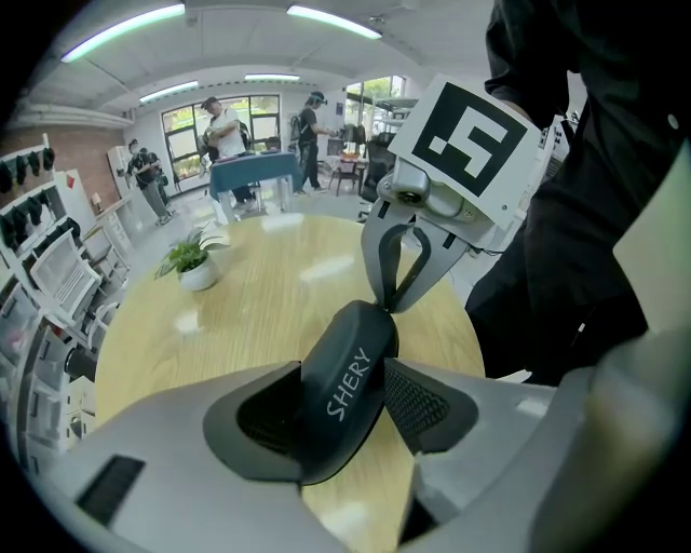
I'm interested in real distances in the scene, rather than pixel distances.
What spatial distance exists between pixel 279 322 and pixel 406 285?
151 millimetres

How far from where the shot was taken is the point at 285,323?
0.18 m

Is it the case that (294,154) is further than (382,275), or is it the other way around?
(294,154)

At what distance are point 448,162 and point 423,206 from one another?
41mm

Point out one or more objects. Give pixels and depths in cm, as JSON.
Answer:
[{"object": "case", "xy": [349, 381], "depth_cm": 9.4}]

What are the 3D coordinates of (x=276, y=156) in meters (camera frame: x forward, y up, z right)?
(1.320, 1.222, -0.662)

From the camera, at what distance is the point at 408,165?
0.10 m

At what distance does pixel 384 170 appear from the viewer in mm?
1658

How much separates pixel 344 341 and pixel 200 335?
0.18 m

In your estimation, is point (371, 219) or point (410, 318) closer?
point (371, 219)

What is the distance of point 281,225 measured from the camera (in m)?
0.35

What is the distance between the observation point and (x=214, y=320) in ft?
0.57

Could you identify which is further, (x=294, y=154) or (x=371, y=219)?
(x=294, y=154)

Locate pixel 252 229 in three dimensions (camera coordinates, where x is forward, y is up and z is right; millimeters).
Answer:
(335, 114, -209)

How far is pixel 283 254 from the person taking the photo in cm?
27.9

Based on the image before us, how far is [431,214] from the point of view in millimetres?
123

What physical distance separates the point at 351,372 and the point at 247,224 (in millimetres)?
400

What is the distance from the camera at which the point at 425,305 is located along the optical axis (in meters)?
0.23
